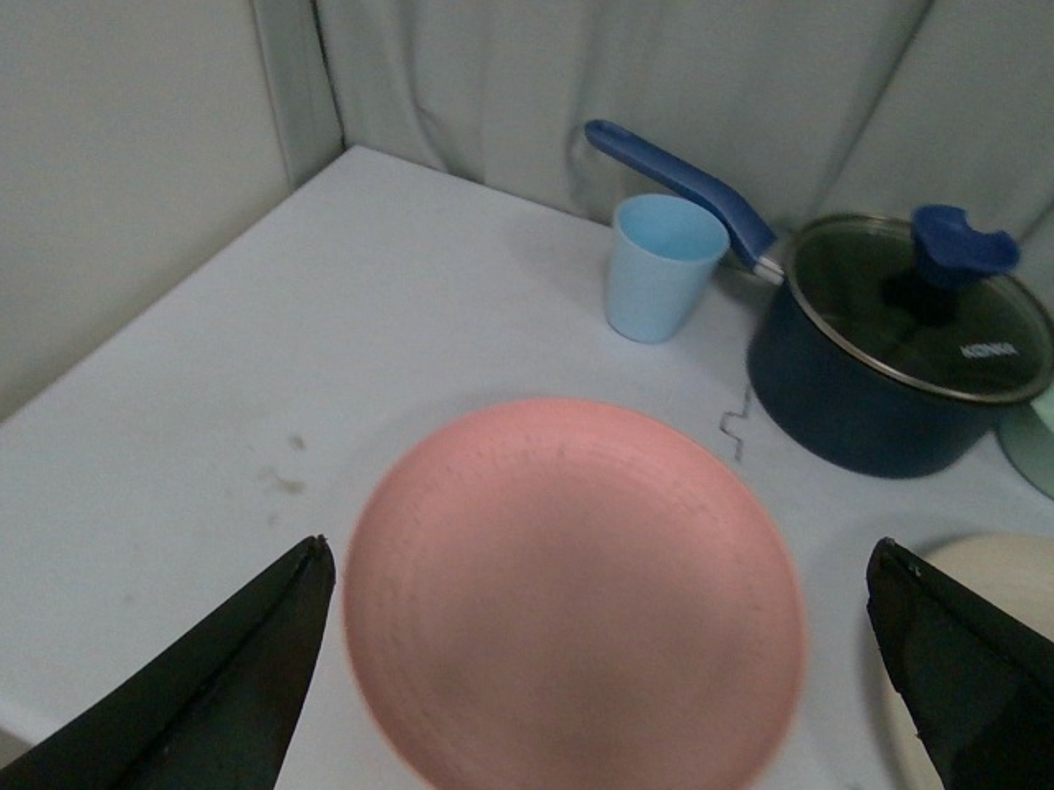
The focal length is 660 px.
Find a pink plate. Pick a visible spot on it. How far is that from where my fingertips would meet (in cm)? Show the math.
Where the fingertips would meet: pixel (585, 543), depth ≈ 10.2 cm
Pink plate: pixel (577, 613), depth ≈ 34.2 cm
Ahead = object depth - fingertip depth = 34.2 - 10.2 = 24.0 cm
Right of the fingertips ≈ 1.7 cm
Down from the fingertips ≈ 8.7 cm
Distance = √(ahead² + right² + down²) = √(24.0² + 1.7² + 8.7²) = 25.6 cm
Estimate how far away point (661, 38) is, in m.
0.43
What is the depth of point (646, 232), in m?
0.47
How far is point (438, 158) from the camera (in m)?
0.59
